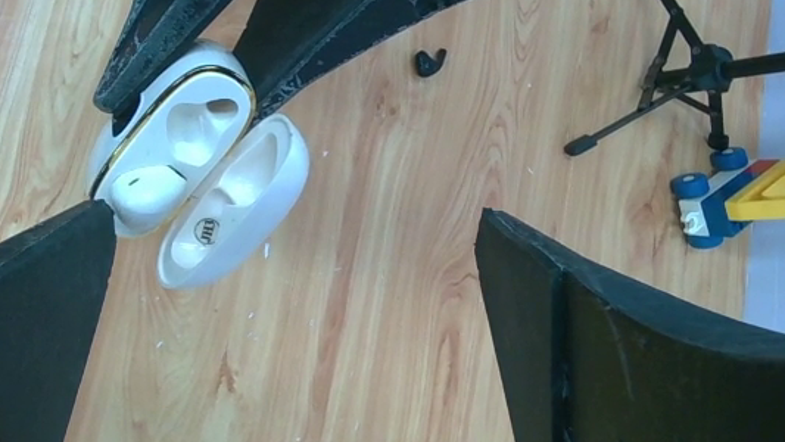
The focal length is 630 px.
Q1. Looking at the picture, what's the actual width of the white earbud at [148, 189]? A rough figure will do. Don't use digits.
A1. Seventeen millimetres

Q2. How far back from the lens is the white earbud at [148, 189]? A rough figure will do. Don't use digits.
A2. One hundred fifty-one millimetres

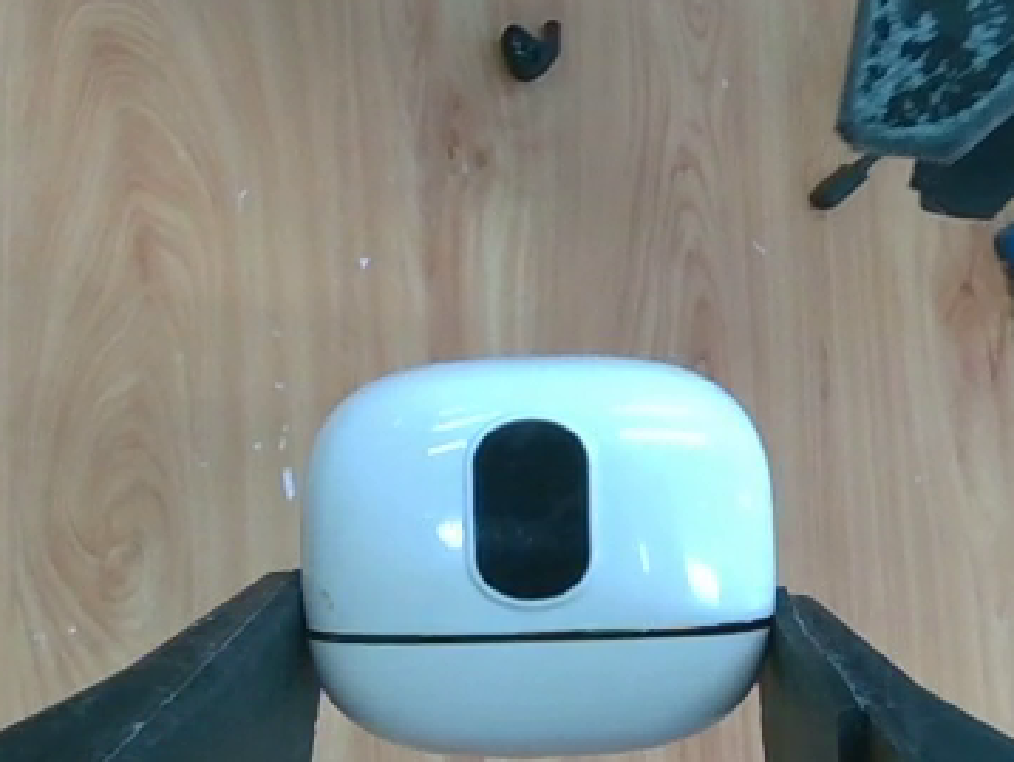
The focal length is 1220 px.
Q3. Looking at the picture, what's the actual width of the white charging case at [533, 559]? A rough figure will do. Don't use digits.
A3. Fifty-one millimetres

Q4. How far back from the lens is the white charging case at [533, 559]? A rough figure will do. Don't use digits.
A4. One hundred twenty-six millimetres

